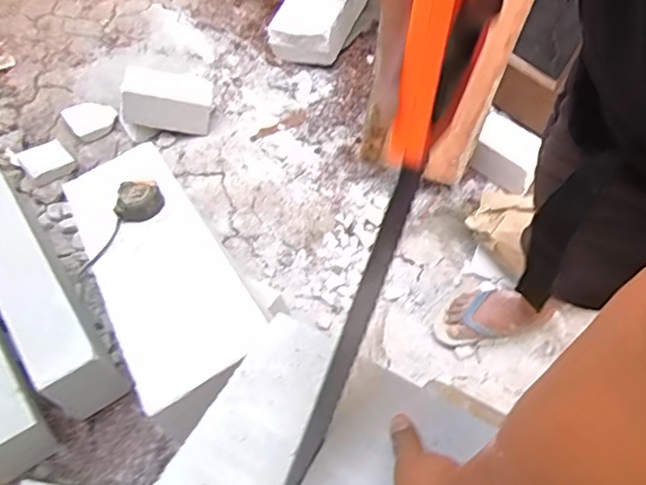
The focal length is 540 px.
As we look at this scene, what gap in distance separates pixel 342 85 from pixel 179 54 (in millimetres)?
468

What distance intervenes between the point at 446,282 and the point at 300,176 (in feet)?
1.490

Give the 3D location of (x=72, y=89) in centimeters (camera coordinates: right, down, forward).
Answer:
(-69.1, -42.3, 152.1)

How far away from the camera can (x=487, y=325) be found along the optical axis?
3.782 ft

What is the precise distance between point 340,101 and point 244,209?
16.86 inches

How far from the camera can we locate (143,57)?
1537 millimetres

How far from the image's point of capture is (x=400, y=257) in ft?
4.248

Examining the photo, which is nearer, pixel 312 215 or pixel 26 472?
pixel 26 472

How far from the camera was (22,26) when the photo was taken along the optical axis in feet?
5.394

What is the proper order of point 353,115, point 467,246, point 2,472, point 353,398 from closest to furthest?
point 353,398, point 2,472, point 467,246, point 353,115

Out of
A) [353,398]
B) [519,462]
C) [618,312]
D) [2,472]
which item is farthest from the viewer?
[2,472]

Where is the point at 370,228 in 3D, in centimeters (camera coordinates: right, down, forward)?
(11.9, -3.4, 135.6)

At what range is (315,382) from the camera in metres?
0.472

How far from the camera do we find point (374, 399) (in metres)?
0.457

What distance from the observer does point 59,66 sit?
156.0 centimetres

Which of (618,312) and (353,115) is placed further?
(353,115)

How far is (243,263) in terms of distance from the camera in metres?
1.266

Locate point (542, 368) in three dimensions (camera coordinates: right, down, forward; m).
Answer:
(0.480, 0.275, 1.165)

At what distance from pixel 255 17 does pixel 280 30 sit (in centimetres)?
20.2

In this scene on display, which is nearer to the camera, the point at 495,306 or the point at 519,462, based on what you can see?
the point at 519,462

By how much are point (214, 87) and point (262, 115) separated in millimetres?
155

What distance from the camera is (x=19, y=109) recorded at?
148.3 centimetres

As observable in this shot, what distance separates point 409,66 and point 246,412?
12.17 inches
